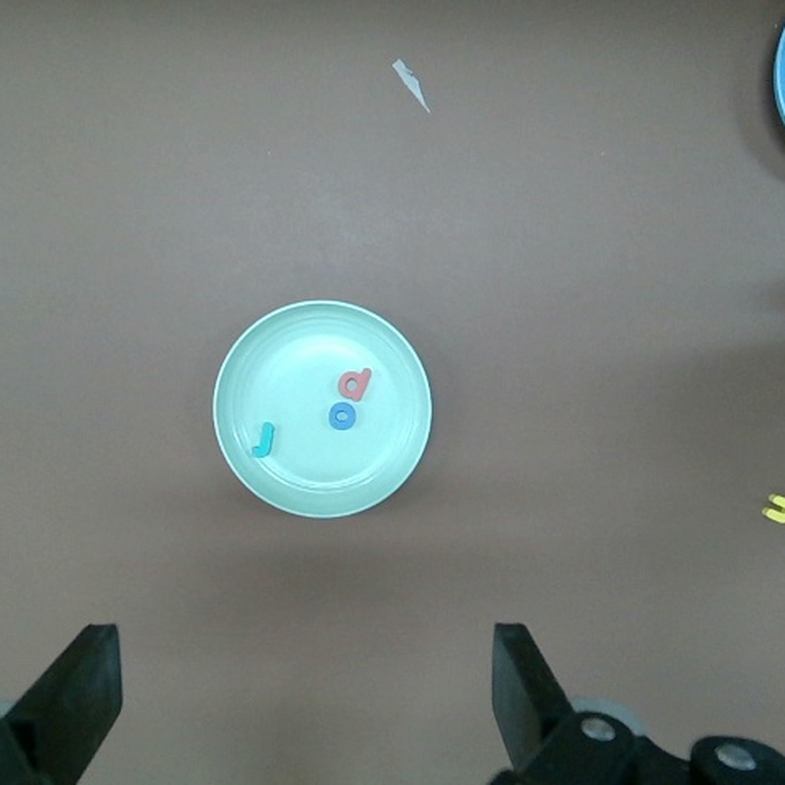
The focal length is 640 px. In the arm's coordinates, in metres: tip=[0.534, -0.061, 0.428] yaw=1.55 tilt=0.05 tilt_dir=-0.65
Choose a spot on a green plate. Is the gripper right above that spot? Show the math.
Green plate: pixel (322, 380)
Spot straight below the gripper: (350, 407)
Error right in the image ~ -0.026 m
Error up in the image ~ 0.025 m
Image right, in the arm's axes = (cos(yaw), sin(yaw)) = (cos(1.55), sin(1.55)) = (0.021, 1.000)
Image up, in the arm's axes = (-sin(yaw), cos(yaw)) = (-1.000, 0.021)
Move = error right * image right + error up * image up = -0.026 * (0.021, 1.000) + 0.025 * (-1.000, 0.021) = (-0.026, -0.025) m
Target = tip + move = (0.534, -0.061) + (-0.026, -0.025) = (0.508, -0.086) m
Distance to move = sqrt((-0.026)**2 + (-0.025)**2) = 0.036 m
Lined up (within 0.02 m)? 0.036 >= 0.02, so no
